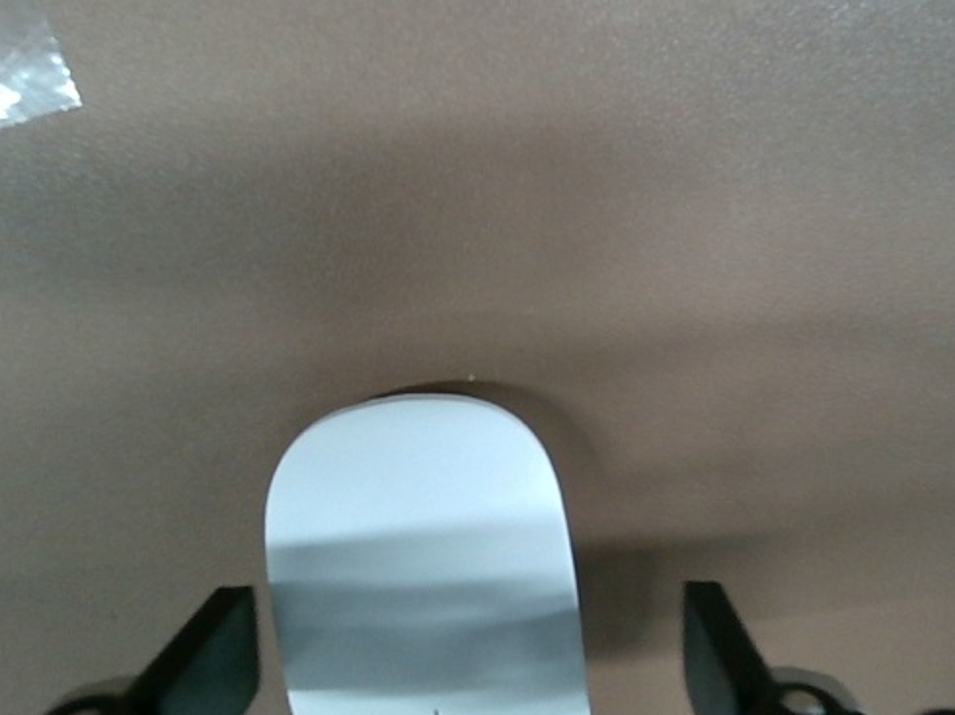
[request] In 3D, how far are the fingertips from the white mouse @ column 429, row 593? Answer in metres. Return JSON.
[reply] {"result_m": 0.023}
